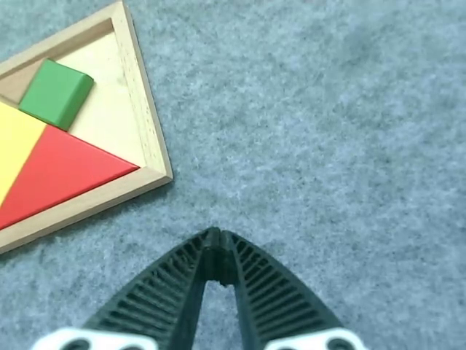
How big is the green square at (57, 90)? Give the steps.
Physical size ≈ 3.4 cm
Edges: (43, 120), (69, 68)
Size in pixels = √((69 - 43)² + (120 - 68)²) = 58 px
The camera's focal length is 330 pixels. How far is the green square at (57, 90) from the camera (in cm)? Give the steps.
Distance = focal length · physical size / size in pixels = 330 · 3.4 / 58 = 19.3 cm
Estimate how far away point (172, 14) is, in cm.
19.8
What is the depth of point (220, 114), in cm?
17.1
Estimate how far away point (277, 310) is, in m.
0.09
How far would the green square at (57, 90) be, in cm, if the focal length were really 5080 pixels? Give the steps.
Distance = focal length · physical size / size in pixels = 5080 · 3.4 / 58 = 297.8 cm
